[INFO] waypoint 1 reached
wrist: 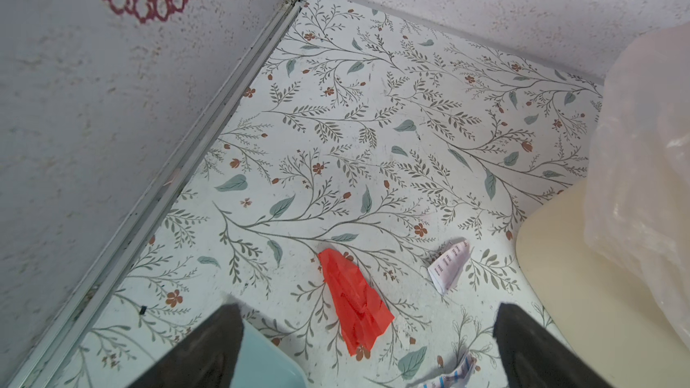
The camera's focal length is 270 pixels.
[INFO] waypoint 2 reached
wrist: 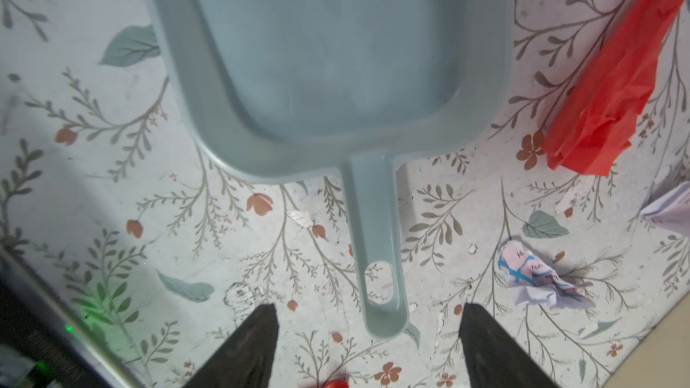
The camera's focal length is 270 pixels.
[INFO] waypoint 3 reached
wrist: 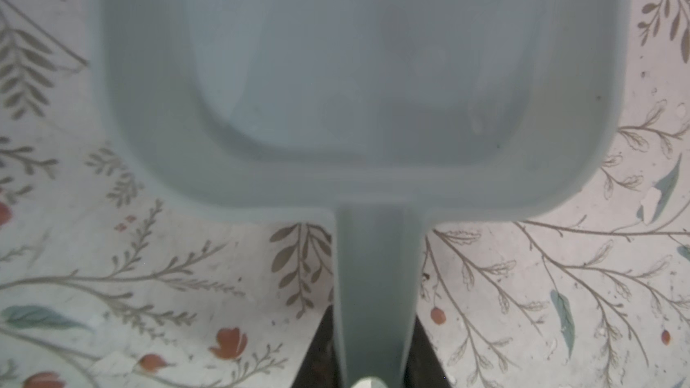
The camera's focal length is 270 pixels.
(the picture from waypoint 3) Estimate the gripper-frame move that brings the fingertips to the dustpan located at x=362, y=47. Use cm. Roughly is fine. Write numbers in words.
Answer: left: zero centimetres, then up: eight centimetres, then forward: four centimetres
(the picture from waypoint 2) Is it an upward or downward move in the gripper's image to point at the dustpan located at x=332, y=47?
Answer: up
